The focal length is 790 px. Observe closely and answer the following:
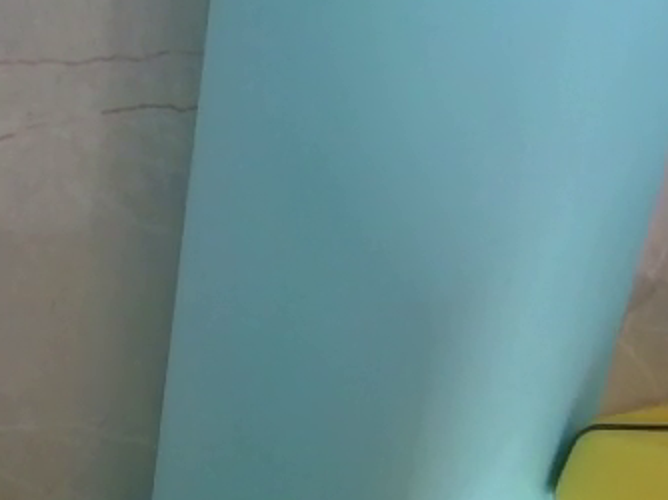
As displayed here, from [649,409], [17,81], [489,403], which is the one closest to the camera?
[17,81]

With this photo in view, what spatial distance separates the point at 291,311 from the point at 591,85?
0.053 meters

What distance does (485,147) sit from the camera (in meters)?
0.101

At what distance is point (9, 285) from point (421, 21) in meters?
0.052

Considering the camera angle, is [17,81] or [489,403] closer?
[17,81]

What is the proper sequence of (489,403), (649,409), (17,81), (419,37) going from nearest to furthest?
1. (17,81)
2. (419,37)
3. (489,403)
4. (649,409)

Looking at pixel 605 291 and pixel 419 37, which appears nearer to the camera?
pixel 419 37

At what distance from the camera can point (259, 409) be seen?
9.0cm

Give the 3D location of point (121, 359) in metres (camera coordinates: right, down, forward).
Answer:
(-0.023, 0.012, 0.082)

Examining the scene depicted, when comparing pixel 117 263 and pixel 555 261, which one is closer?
pixel 117 263

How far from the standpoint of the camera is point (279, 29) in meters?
0.081

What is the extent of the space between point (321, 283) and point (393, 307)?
1.2 cm

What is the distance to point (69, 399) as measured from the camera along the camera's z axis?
80 millimetres

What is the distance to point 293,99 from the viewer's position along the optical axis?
8.3 centimetres

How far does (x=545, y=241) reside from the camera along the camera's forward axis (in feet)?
0.372

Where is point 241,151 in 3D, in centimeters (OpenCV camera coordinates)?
(-1.0, -1.0, 8.2)

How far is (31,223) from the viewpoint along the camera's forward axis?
73mm

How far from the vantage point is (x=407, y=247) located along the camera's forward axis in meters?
0.096

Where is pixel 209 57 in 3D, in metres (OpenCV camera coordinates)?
(-0.013, -0.019, 0.080)

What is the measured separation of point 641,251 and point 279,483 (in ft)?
0.243

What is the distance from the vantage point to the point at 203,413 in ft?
0.286
